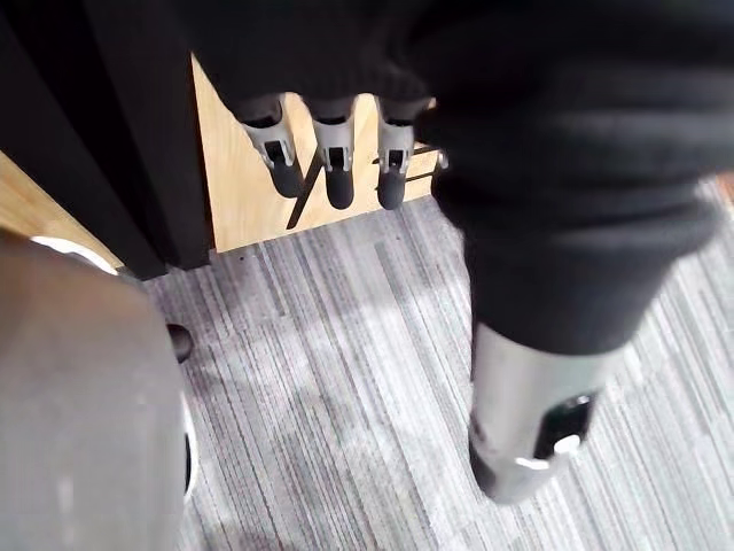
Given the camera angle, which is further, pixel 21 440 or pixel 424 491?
pixel 424 491

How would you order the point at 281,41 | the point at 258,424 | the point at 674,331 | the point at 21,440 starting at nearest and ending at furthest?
the point at 281,41 < the point at 21,440 < the point at 258,424 < the point at 674,331

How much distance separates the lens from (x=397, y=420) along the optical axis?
704mm

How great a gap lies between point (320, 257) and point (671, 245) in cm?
69.8

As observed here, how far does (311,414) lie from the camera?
666mm

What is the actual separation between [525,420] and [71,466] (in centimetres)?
17.2

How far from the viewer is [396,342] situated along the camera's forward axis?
0.73 m

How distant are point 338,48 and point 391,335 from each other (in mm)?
680

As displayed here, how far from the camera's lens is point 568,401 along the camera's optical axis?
0.07m

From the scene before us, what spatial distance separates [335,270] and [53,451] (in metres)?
0.61

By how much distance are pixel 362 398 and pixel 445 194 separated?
26.58 inches

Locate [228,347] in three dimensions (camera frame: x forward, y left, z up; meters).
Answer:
(0.651, 0.277, -0.115)

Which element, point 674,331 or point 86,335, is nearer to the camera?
point 86,335

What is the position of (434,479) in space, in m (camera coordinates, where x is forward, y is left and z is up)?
(0.703, -0.117, -0.392)

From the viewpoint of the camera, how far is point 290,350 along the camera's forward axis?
67.7 centimetres

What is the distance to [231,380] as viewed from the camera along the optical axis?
641 mm

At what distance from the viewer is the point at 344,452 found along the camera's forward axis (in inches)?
26.31

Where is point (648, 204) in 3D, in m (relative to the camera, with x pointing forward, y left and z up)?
(0.050, -0.039, 0.012)

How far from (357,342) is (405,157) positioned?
0.57m

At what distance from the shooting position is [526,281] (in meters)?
0.06

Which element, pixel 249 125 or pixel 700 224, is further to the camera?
pixel 249 125

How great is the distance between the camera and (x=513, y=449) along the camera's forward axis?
0.08m

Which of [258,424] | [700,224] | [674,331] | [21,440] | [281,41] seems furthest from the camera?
[674,331]
